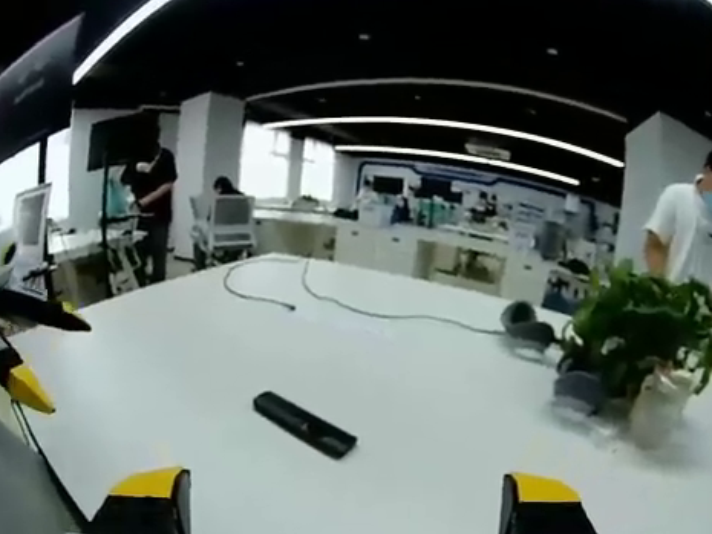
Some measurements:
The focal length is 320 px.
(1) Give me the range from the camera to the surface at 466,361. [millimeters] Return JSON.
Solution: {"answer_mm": 583}
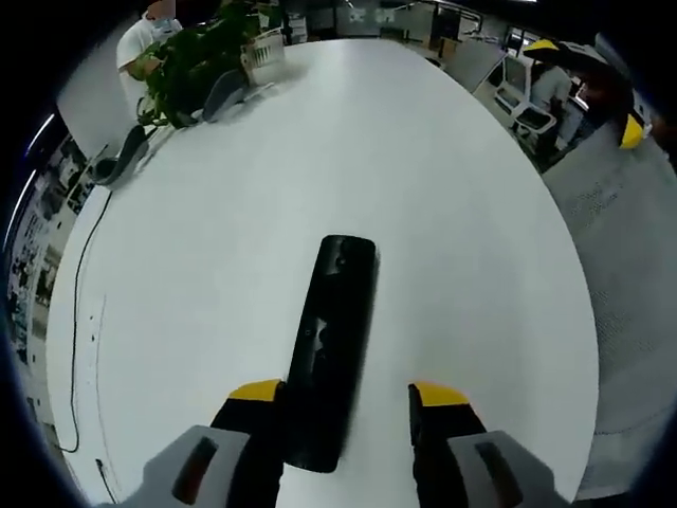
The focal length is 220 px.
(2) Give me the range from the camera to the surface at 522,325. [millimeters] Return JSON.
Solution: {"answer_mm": 132}
